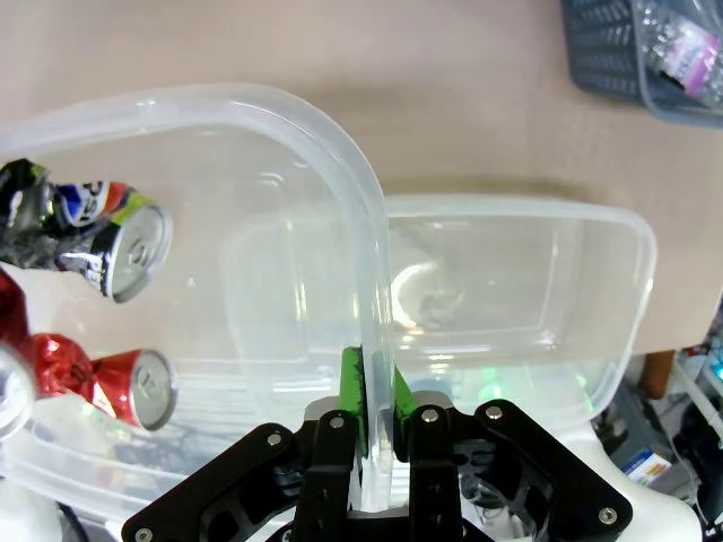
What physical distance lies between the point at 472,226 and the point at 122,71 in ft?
1.163

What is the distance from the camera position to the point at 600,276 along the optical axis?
1.207ft

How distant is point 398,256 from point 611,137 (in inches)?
9.15

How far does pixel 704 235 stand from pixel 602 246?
15.3 centimetres

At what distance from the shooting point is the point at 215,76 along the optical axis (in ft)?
0.992

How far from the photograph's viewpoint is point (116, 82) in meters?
0.301

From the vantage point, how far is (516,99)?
30.5 cm

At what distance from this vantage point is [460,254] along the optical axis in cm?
37.0

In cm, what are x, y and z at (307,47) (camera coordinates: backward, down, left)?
(-29.2, -18.6, 4.4)

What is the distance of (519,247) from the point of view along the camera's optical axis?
36.5 cm

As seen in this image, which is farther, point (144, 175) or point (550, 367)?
point (550, 367)

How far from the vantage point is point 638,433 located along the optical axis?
50.51 inches

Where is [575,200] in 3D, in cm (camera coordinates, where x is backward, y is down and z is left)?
(-34.1, -7.3, -19.8)

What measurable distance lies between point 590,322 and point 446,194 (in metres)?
0.216

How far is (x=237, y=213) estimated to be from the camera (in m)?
0.334

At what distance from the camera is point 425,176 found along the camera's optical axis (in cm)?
33.9

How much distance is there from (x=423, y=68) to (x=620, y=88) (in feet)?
0.509

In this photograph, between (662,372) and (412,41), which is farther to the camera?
(662,372)

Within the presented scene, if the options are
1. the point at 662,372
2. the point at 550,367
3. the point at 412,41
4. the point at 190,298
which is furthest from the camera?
the point at 662,372

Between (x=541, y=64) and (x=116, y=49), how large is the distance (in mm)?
377

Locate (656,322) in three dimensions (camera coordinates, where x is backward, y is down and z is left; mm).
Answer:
(-398, 52, -351)

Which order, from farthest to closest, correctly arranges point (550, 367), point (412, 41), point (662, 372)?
point (662, 372), point (550, 367), point (412, 41)

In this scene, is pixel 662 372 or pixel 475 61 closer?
pixel 475 61
